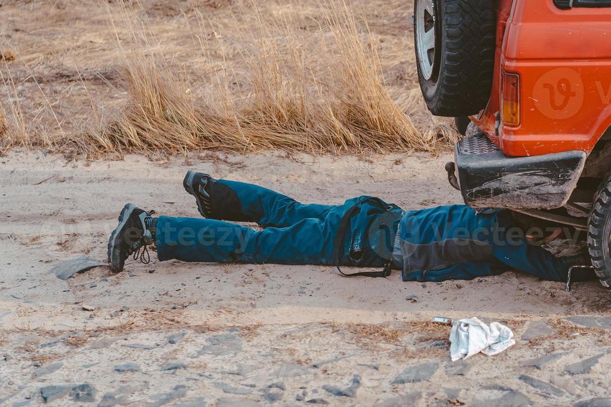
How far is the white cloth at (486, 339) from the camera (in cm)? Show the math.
Opposite edges: (449, 341), (512, 332)
Real size ~ 26.3 cm
Apparent size = sqrt((512 - 449)**2 + (341 - 332)**2) = 64 px
Focal length ~ 940 px
Distance = focal length * real size / apparent size = 940 * 26.3 / 64 = 386.3 cm
